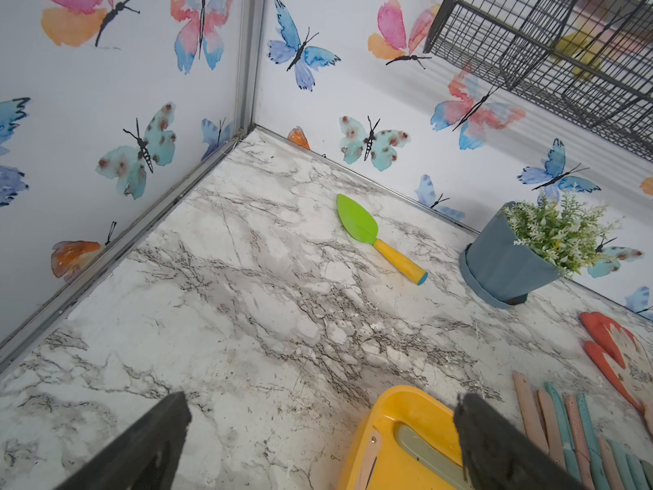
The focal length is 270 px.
How much distance lies between pixel <478, 129> and pixel <18, 384>, point to point (cm)?
71.2
camera to pixel <133, 443> distance pls
I need it in cm.
6.8
Ranking pixel <286, 218> and pixel <184, 330> by distance from the camera, which comes out farther?
pixel <286, 218>
How far is pixel <184, 330> to pixel <133, 443> (cm)?
27.3
So how far is pixel <286, 218> from pixel <222, 241> (cm)?
11.4
